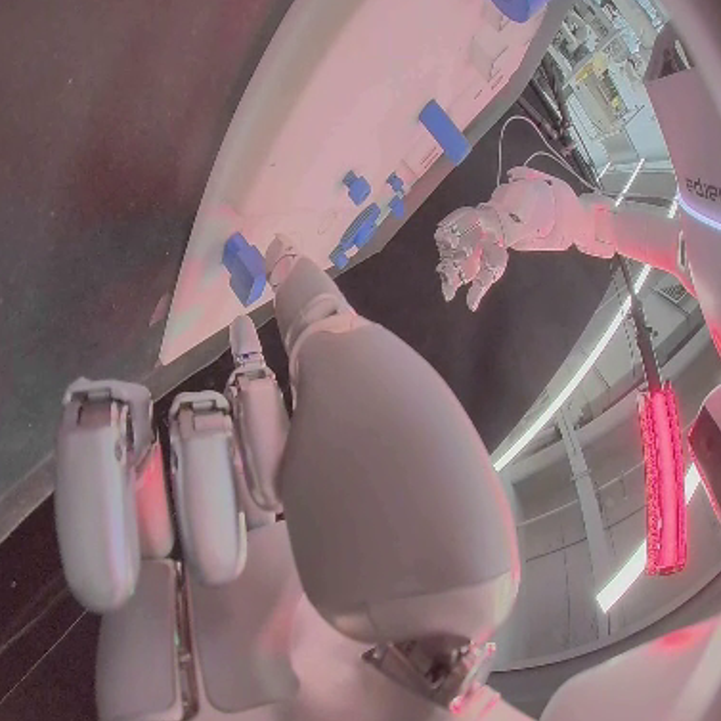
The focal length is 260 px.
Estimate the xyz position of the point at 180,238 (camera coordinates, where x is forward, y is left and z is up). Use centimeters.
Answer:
(9.1, 7.8, 4.5)

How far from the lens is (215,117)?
0.06 metres

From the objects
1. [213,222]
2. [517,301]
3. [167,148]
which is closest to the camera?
[167,148]

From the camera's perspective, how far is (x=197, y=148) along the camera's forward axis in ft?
0.22

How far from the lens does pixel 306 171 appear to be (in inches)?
3.97

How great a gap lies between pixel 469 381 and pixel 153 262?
1.35 m

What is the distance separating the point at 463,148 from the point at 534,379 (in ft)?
4.67

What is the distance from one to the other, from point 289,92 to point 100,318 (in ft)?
0.34

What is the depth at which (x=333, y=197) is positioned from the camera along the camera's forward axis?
0.15 metres

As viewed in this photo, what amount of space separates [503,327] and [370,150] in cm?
128.3

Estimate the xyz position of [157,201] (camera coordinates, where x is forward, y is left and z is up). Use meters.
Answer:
(0.066, 0.070, 0.047)

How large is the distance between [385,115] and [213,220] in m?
0.10

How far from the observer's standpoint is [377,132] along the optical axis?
0.406 ft

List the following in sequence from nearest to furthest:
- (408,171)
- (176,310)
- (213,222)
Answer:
(213,222)
(176,310)
(408,171)

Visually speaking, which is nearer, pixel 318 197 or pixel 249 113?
pixel 249 113

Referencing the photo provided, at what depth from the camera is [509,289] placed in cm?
115.2

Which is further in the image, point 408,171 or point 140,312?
point 408,171

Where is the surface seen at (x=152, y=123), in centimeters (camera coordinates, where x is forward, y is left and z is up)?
(4.5, 5.6, 5.5)

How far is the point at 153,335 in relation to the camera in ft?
0.40

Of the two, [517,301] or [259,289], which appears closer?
[259,289]

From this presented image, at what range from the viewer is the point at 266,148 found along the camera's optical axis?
2.89 inches

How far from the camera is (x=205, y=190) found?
3.32 inches

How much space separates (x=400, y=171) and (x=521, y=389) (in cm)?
131.9
